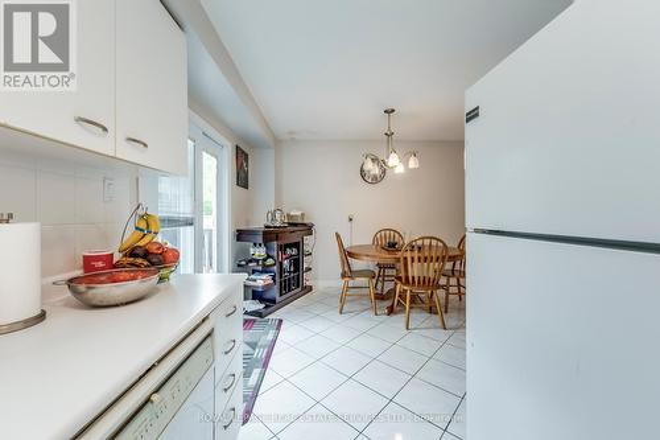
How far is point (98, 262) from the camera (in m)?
1.049
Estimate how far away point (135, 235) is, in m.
1.194
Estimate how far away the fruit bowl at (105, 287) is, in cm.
84.6
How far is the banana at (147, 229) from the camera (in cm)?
122.8
